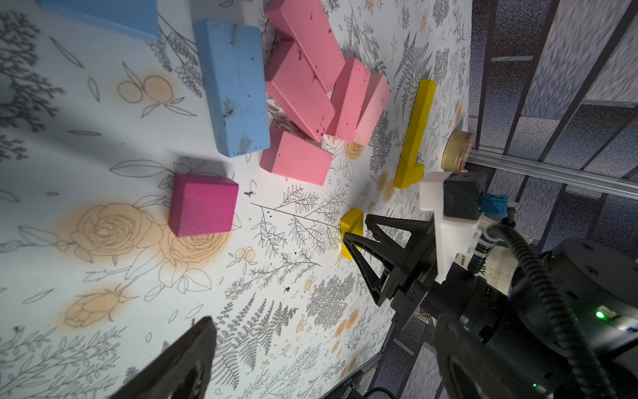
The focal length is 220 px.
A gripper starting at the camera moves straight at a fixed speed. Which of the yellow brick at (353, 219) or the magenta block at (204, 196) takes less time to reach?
the magenta block
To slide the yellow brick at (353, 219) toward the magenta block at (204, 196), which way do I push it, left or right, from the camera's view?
left
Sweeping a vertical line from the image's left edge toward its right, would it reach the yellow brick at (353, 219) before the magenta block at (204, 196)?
no
